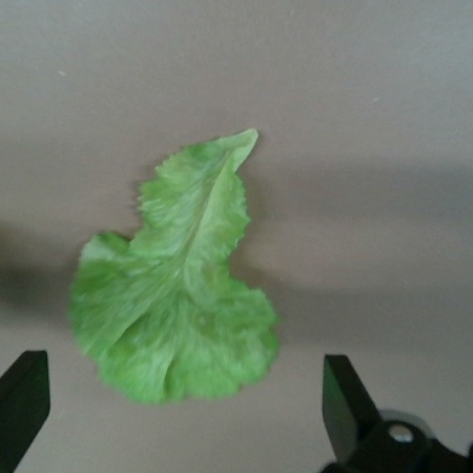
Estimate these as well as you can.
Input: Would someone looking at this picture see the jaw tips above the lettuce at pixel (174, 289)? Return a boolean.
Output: False
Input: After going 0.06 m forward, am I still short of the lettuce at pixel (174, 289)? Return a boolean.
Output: True
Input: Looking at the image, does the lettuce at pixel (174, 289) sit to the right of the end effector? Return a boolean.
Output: False
